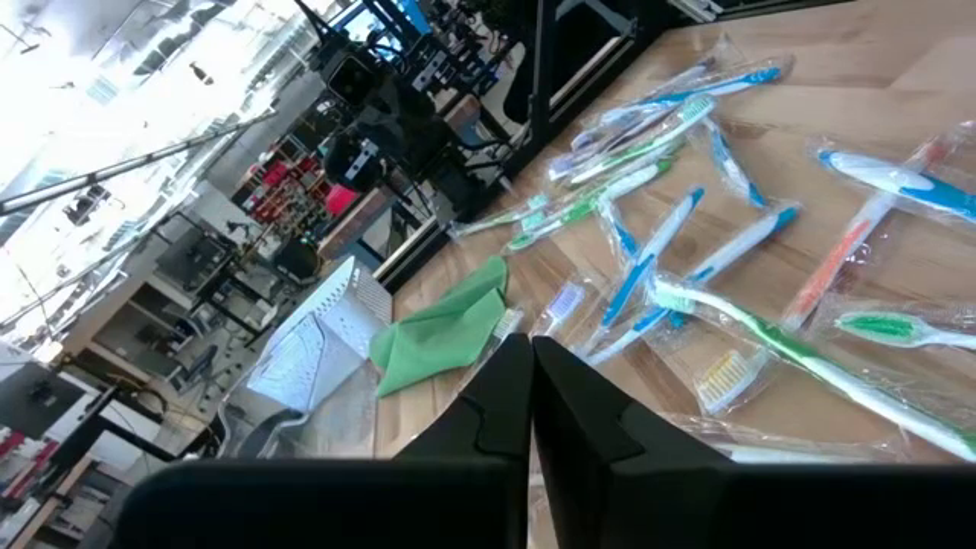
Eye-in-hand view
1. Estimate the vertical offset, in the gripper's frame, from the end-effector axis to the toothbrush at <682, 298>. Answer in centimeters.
5.8 cm down.
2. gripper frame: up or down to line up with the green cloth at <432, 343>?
Down.
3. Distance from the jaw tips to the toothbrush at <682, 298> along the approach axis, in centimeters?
Roughly 18.1 cm.
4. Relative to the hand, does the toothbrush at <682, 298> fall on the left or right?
Right.
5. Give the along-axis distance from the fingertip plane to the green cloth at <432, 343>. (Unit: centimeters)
Roughly 34.4 cm.
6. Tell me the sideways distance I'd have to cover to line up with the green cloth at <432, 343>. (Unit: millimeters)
70 mm to the left.
